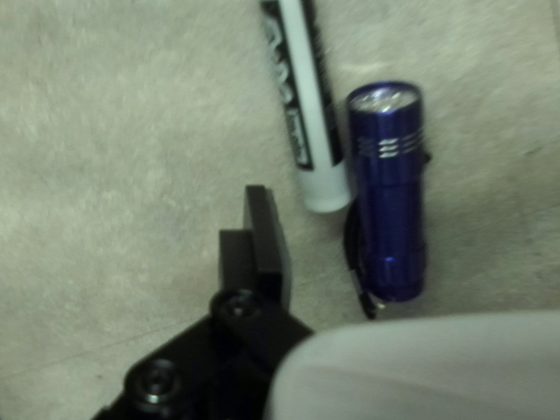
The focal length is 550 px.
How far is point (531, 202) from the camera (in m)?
0.222
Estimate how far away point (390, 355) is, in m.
0.076
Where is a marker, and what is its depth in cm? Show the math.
Position in the image: (287, 8)
Endpoints: (274, 64), (322, 53)
Apparent span = sqrt((322 - 274)**2 + (64 - 53)**2) = 49 px
Real span ~ 1.6 cm
Distance from the camera = focal length * real span / apparent span = 550 * 1.6 / 49 = 18.0 cm
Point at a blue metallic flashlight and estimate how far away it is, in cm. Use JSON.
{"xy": [383, 103], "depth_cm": 18.4}
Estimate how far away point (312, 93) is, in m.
0.185
